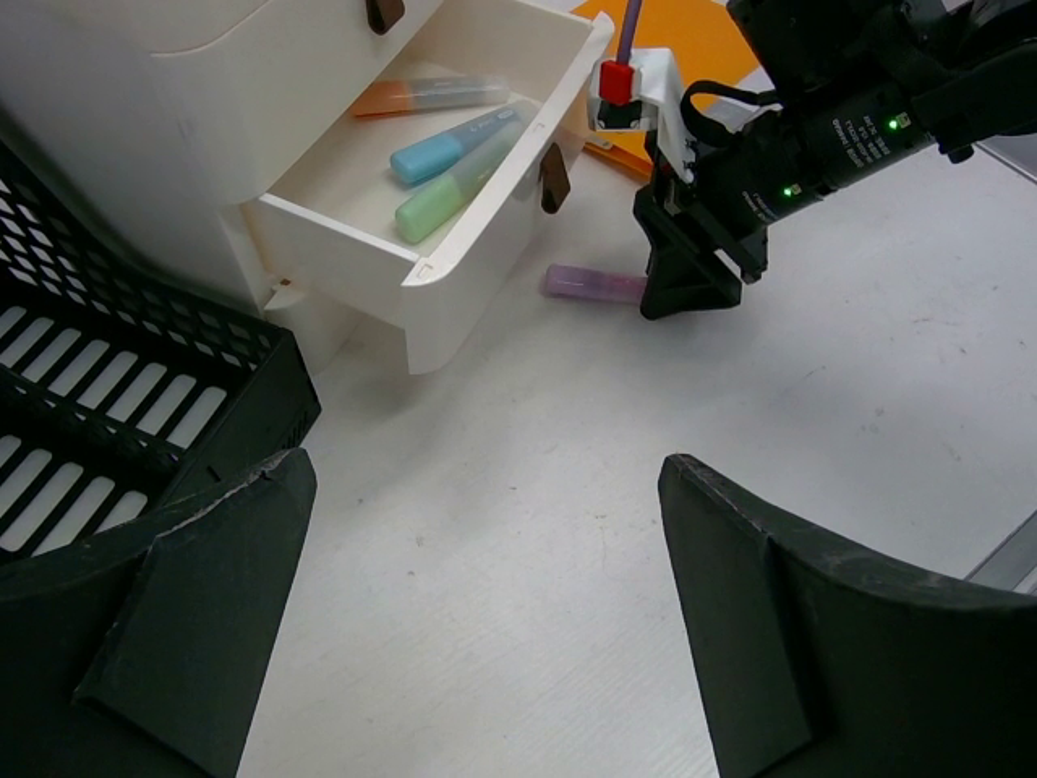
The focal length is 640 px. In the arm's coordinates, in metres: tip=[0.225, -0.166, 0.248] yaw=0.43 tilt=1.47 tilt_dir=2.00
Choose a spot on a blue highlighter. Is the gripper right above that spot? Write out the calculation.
Blue highlighter: at (433, 154)
Going straight down, the gripper lands at: (466, 665)
Error right in the picture ≈ -0.035 m
Error up in the picture ≈ 0.281 m
Picture right, in the arm's axes = (cos(yaw), sin(yaw)) = (cos(0.43), sin(0.43)) = (0.909, 0.417)
Picture up, in the arm's axes = (-sin(yaw), cos(yaw)) = (-0.417, 0.909)
Move = error right × picture right + error up × picture up = -0.035 × (0.909, 0.417) + 0.281 × (-0.417, 0.909) = (-0.149, 0.241) m
Goal = tip + move = (0.225, -0.166) + (-0.149, 0.241) = (0.076, 0.075) m
Length of the move = √((-0.149)² + 0.241²) = 0.283 m
Lined up (within 0.02 m)? 0.283 ≥ 0.02, so no
